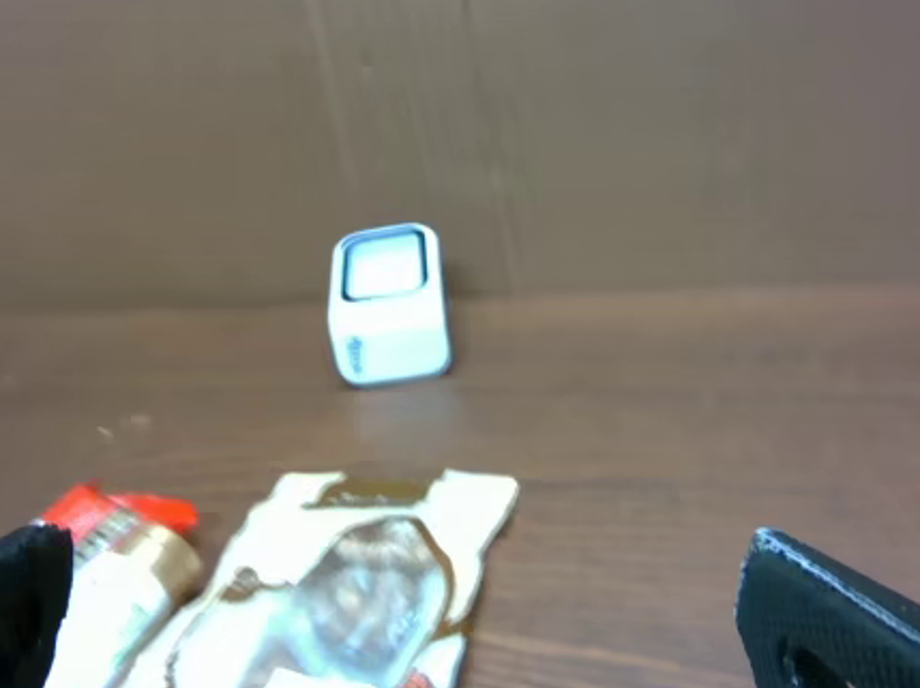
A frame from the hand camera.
Q: Assuming they are the same real size, which would fill less of this camera's frame, the scanner at (x=389, y=305) or the pouch at (x=361, y=571)?
A: the scanner
Q: For an observer way out past the scanner at (x=389, y=305) and the pouch at (x=361, y=571), facing the camera, which would be the foreground object, the pouch at (x=361, y=571) or the scanner at (x=389, y=305)?
A: the scanner
